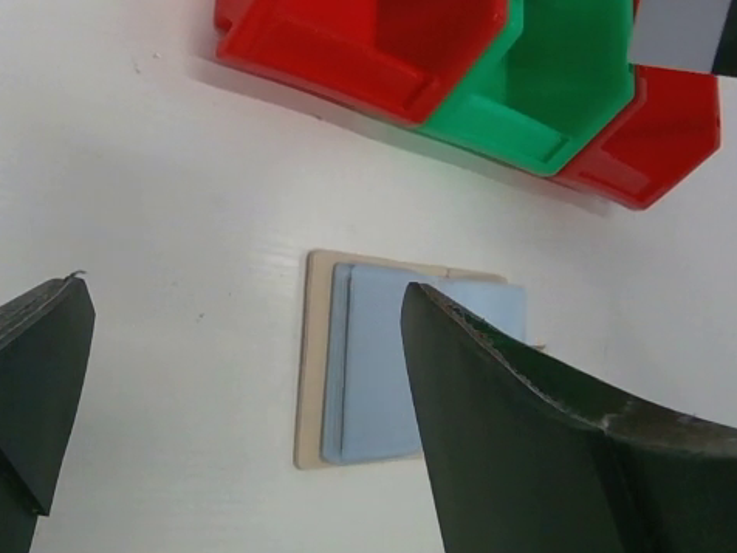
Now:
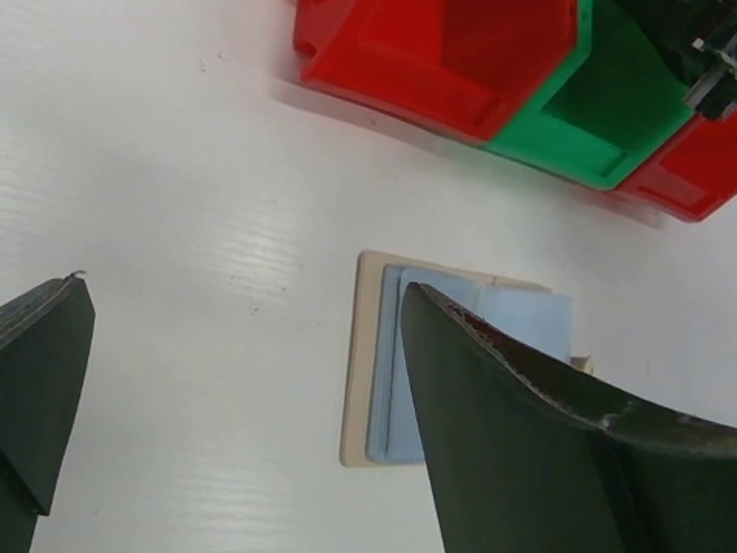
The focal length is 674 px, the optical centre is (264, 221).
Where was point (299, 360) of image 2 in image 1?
[246, 364]
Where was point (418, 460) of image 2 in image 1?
[373, 460]
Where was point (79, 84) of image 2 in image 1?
[2, 91]
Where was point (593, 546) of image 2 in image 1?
on the gripper
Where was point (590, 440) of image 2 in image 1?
on the gripper
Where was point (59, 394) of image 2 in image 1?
on the gripper
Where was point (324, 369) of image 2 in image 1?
[272, 372]
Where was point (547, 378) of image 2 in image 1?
on the gripper
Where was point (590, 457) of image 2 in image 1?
on the gripper
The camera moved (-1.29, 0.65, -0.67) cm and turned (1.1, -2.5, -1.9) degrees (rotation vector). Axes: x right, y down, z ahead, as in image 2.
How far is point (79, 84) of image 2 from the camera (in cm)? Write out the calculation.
Same point in image 1: (2, 91)
Lens distortion: small
With the camera's turn undone = (2, 91) rotated by (-1.1, 2.5, 1.9) degrees = (40, 98)
Disparity in x = 40 - 79 = -39 px
Pixels from centre = 40 - 264 = -224 px
Depth = (focal length * move right - pixels from centre * move ahead) / disparity = (674 * (-1.29) - (-224) * (-0.67)) / (-39) = (-869.46 - 150.08) / (-39) = -1019.54 / (-39) = 26.1 cm
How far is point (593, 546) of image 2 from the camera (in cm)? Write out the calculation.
Same point in image 1: it moves with the camera, so can't triangulate
Depth by eye ≈ 6.2 cm
